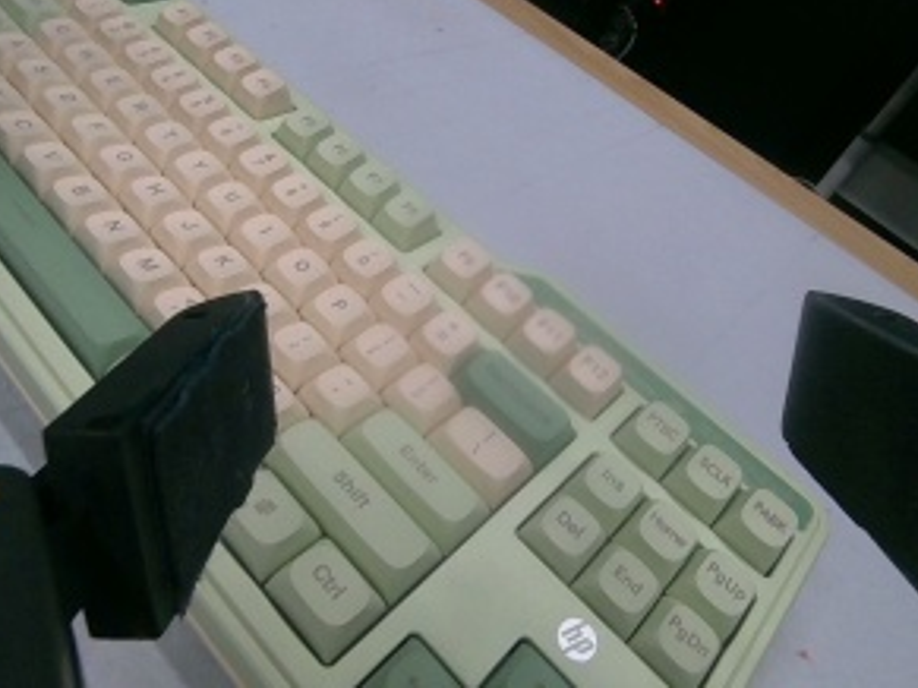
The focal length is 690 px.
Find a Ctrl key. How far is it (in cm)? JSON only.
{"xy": [320, 591], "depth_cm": 15.1}
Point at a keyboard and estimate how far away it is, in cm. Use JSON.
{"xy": [512, 525], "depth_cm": 18.1}
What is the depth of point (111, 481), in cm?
6.3
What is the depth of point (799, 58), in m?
1.560
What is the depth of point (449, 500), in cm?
17.5
